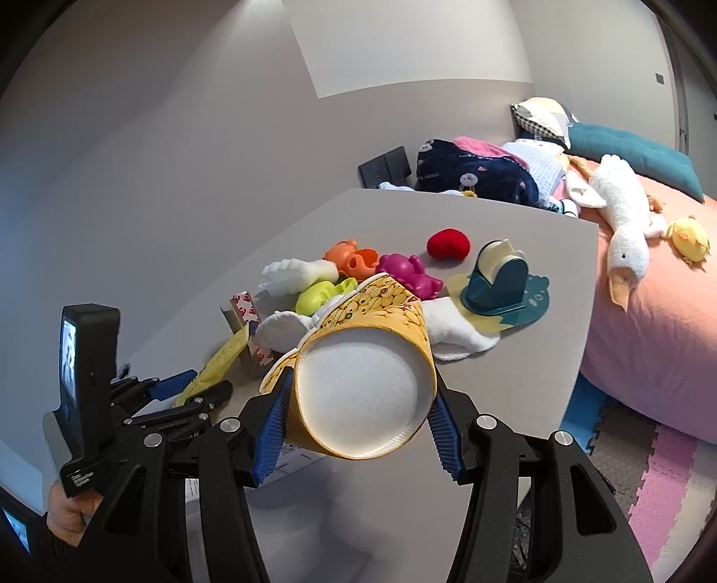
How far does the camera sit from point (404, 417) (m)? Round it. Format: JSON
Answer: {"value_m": 0.09}
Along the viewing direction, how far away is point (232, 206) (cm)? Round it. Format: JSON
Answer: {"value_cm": 41}
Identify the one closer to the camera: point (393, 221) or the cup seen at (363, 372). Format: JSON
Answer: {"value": "cup seen at (363, 372)"}
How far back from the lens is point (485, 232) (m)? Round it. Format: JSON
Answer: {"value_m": 0.31}
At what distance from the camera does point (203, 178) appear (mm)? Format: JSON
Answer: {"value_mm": 358}
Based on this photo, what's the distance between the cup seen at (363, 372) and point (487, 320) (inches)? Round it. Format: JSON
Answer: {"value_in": 6}
